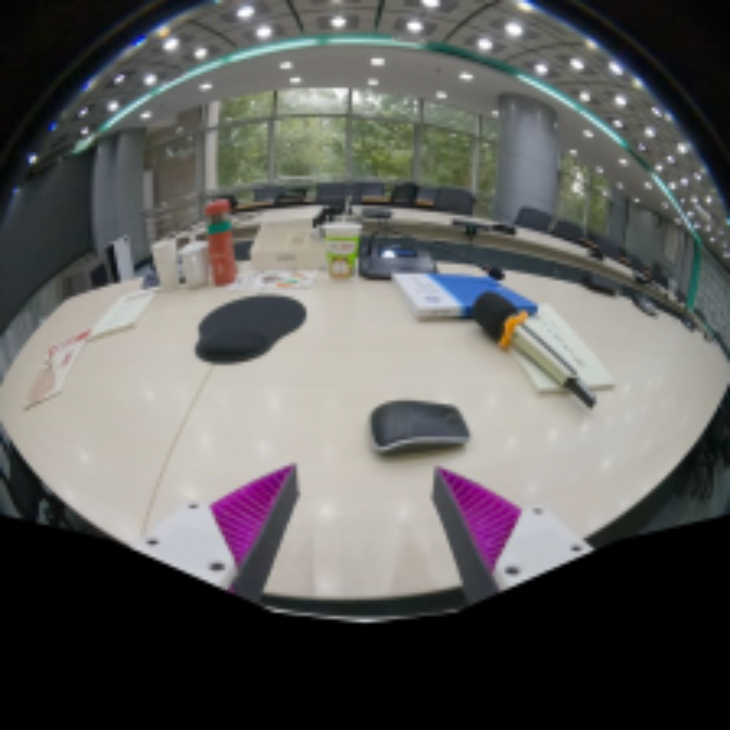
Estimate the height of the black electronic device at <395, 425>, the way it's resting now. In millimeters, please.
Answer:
27
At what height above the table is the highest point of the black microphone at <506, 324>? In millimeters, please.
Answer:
67
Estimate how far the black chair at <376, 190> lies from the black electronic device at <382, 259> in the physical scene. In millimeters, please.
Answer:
4356
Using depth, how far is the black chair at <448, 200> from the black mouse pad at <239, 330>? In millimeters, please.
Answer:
3153
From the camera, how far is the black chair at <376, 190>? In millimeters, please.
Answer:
4159
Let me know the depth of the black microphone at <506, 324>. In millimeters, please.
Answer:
417
